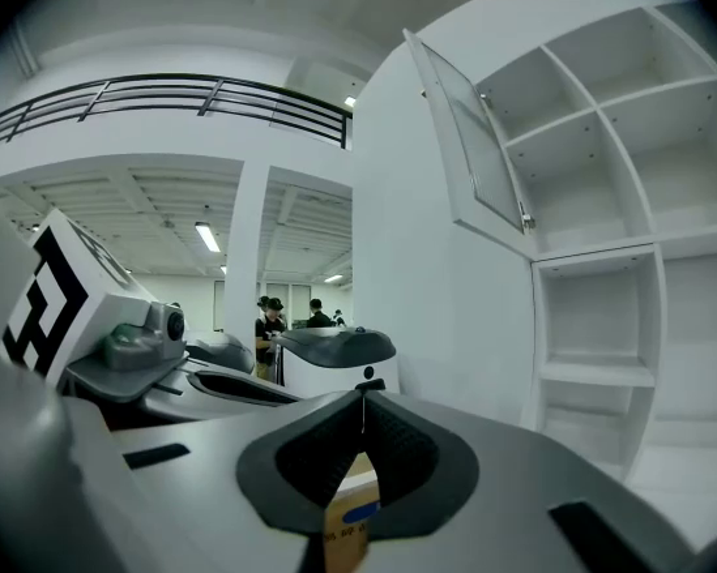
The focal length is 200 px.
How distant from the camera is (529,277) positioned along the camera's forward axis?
13.87 inches

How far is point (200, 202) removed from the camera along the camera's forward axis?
207.6cm

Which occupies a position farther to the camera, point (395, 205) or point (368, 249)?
point (368, 249)

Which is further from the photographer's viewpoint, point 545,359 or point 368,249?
point 368,249

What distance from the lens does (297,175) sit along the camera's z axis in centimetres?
154.4

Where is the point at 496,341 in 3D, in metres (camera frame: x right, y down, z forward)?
(0.493, 0.192, 0.595)

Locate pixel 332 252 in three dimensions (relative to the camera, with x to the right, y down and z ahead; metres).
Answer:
(-0.527, -0.686, 3.948)

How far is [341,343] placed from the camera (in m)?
0.73

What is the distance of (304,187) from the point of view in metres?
1.70

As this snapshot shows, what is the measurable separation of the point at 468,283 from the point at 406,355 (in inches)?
20.08

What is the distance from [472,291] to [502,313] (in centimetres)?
14.9

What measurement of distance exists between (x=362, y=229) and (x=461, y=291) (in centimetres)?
98.7

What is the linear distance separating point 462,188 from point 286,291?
4618mm

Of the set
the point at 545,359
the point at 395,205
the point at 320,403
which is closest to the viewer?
the point at 320,403

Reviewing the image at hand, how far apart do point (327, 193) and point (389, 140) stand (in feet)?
2.60

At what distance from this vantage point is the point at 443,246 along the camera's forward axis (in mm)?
844

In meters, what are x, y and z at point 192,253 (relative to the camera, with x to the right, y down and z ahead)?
(-3.583, -0.746, 3.585)

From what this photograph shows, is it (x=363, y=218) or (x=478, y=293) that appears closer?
(x=478, y=293)

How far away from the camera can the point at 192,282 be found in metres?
4.05

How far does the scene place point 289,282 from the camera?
443.7cm

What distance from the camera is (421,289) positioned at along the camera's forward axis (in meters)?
0.95

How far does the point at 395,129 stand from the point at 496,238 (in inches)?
55.61

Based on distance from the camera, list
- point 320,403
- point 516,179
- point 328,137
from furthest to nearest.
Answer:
point 328,137 > point 516,179 > point 320,403
